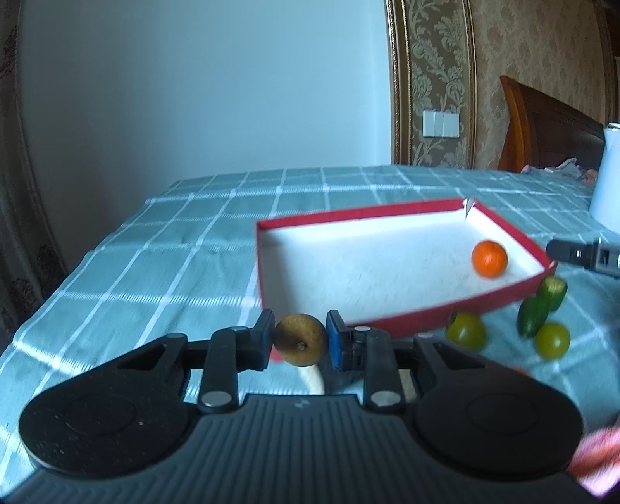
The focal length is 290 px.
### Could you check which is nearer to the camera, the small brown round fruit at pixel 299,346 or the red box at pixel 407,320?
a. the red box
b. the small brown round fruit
b. the small brown round fruit

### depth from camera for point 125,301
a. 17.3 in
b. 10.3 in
b. 10.3 in

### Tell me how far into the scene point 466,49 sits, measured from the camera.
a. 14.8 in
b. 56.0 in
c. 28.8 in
c. 28.8 in

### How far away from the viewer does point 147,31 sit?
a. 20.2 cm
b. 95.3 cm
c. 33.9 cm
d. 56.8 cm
d. 56.8 cm

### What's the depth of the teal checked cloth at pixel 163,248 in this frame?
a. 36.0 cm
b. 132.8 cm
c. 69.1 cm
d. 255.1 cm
a. 36.0 cm

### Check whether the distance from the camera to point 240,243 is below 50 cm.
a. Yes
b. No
a. Yes

